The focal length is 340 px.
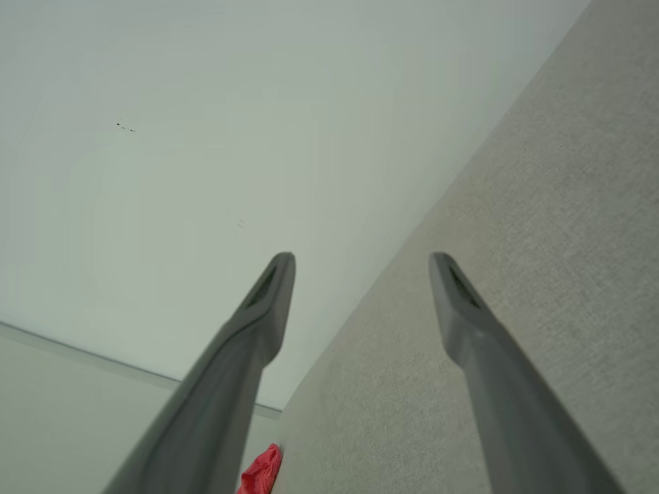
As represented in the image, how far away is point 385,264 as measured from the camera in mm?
739

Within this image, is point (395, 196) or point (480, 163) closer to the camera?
point (480, 163)

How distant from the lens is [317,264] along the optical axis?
0.766 meters

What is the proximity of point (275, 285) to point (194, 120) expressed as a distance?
2.053 ft

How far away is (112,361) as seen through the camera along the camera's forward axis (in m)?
1.070

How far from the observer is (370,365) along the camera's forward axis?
397 millimetres

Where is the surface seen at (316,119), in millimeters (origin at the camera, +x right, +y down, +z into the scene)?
(-23, -225, 590)

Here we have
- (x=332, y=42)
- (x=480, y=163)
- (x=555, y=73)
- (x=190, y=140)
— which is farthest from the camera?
(x=190, y=140)

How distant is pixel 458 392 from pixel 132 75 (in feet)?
2.278

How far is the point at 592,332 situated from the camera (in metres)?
0.166

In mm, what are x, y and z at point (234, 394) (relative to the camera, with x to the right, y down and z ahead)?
(-19, 29, 68)

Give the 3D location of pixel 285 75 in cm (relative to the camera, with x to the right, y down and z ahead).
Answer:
(-7.3, -28.6, 55.8)

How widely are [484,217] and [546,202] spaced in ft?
0.236

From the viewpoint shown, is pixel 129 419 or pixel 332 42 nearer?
pixel 332 42

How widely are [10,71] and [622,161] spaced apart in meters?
0.914

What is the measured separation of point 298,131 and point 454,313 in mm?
578

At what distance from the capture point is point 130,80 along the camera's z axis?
60.0cm

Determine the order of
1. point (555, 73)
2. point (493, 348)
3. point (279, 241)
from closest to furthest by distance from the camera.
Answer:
point (493, 348)
point (555, 73)
point (279, 241)

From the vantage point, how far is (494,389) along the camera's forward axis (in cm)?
6.5

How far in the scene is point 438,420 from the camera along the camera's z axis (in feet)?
0.810

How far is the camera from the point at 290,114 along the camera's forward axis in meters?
0.592

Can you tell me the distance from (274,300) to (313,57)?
55.1 cm

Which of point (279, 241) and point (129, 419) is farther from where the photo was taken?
point (129, 419)
